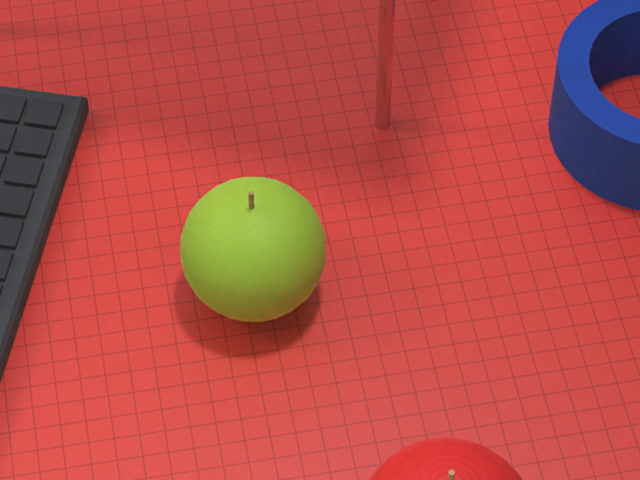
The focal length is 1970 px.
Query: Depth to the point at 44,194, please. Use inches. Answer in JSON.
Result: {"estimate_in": 37.5}
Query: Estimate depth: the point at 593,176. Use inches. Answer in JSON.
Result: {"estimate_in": 38.0}
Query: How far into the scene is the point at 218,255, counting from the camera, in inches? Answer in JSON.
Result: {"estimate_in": 34.7}
